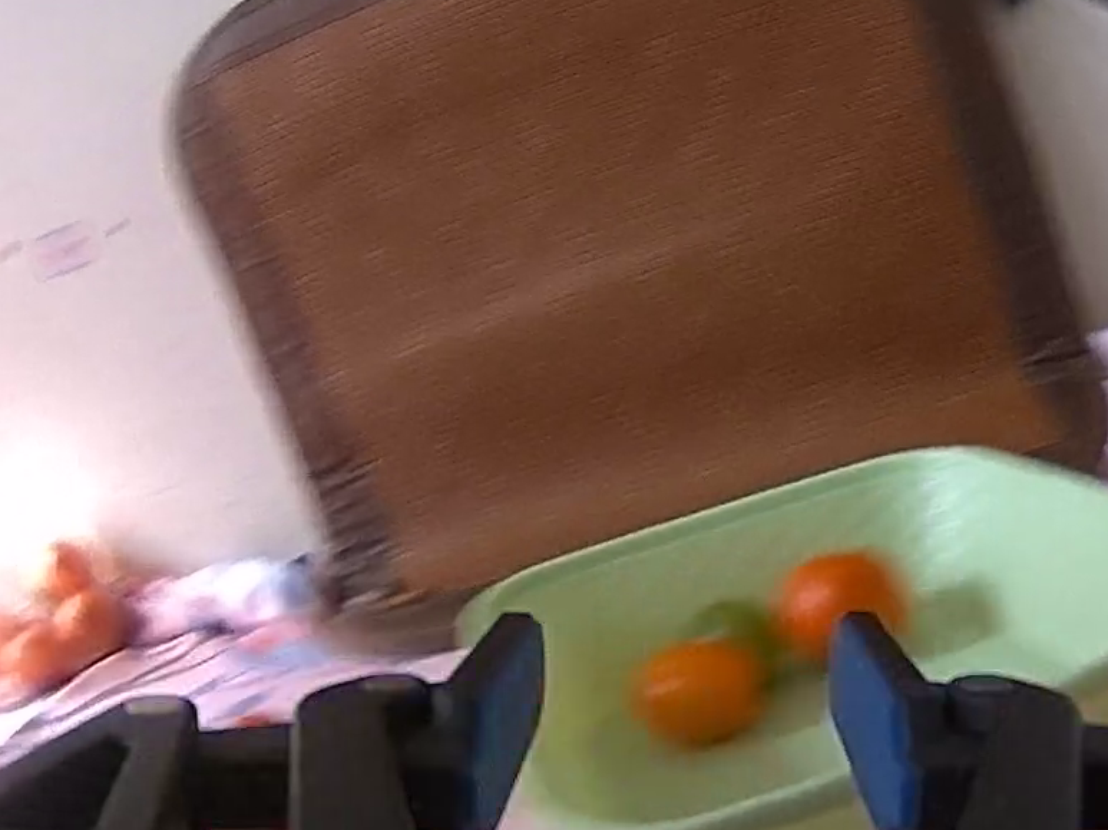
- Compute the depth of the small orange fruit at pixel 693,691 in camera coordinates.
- 11.3 inches.
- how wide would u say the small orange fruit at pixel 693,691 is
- 1.4 inches.
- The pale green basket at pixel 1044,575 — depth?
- 11.7 inches.
